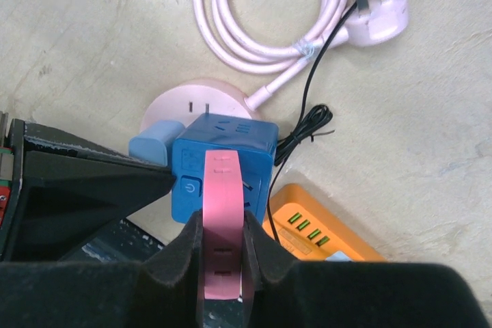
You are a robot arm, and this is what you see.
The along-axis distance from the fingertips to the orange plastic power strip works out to 1.7 in.
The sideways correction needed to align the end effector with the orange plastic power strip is 2.9 in to the right.
